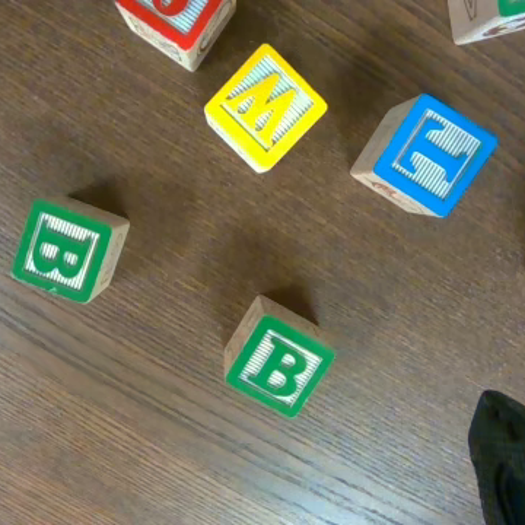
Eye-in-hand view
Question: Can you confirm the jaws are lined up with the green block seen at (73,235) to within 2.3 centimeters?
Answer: Nope

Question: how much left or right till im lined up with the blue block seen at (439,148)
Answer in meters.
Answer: 0.076 right

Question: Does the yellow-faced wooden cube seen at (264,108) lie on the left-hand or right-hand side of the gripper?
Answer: right

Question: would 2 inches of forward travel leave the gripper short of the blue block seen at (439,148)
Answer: Yep

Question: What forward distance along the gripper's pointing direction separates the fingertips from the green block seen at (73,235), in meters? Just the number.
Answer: 0.082

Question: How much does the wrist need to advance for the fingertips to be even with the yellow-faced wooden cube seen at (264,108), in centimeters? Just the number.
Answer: 8.9

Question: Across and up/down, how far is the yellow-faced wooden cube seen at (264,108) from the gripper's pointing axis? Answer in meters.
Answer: 0.018 right, then 0.050 up

